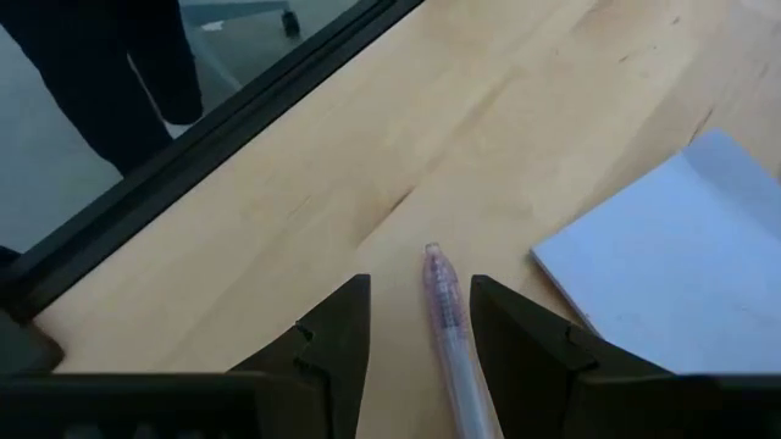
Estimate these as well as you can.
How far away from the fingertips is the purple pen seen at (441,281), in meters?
I'd put it at 0.006 meters.
